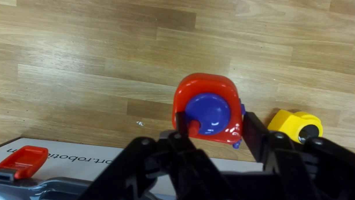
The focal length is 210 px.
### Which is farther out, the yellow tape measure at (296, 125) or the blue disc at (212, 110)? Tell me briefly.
The yellow tape measure.

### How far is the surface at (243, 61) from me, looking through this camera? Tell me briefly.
Depth: 12.1 inches.

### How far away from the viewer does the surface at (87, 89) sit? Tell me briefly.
Depth: 12.5 inches.

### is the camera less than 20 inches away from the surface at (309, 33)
yes

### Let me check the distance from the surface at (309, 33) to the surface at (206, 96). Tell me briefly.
It comes to 9.5 inches.

